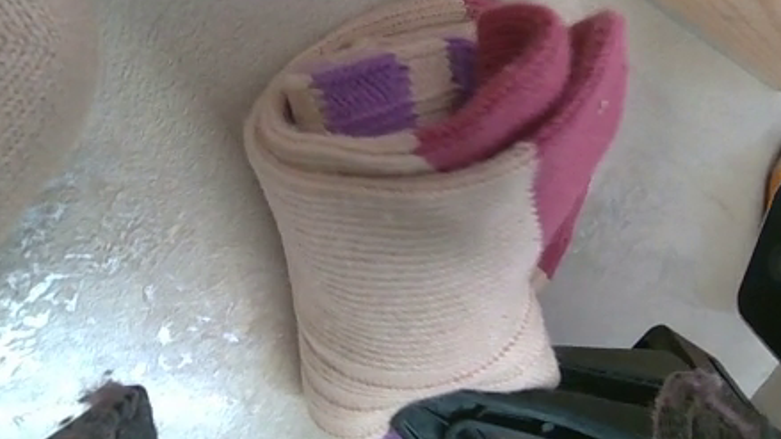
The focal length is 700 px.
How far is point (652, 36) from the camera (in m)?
0.237
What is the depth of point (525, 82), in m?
0.111
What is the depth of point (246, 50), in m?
0.138
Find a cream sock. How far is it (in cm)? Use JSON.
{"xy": [413, 233], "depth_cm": 11.9}
